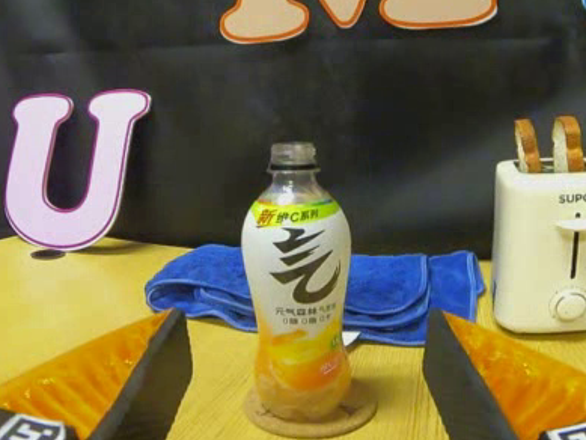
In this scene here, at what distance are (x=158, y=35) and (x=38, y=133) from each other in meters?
0.29

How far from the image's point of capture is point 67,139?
73.7 centimetres

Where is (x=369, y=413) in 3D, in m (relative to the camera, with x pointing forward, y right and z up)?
(0.315, 0.050, -0.159)

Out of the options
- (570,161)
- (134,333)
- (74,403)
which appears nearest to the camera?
(74,403)

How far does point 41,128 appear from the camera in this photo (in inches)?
28.06

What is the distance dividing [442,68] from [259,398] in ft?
1.52

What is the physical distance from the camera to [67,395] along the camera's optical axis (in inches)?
4.04

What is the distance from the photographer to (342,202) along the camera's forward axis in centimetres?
64.4

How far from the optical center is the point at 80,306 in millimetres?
510

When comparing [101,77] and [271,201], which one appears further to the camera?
[101,77]

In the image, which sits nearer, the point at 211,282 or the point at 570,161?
the point at 570,161

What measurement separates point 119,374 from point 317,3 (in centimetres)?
56.9

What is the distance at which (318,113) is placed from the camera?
1.993 feet

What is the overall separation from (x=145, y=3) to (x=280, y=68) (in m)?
0.25

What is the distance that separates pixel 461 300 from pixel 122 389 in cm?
42.5

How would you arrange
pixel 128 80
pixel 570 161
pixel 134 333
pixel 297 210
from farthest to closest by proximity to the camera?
1. pixel 128 80
2. pixel 570 161
3. pixel 297 210
4. pixel 134 333

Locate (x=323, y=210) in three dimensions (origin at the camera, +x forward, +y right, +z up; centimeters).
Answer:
(25.8, 1.6, 0.6)

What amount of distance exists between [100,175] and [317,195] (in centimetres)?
52.5

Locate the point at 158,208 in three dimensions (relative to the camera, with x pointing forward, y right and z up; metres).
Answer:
(0.733, -0.209, 0.014)

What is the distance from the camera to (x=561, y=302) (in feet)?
1.15

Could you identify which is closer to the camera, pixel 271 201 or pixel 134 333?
pixel 134 333

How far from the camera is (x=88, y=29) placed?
2.200ft

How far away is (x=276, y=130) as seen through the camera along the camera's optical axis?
632 mm
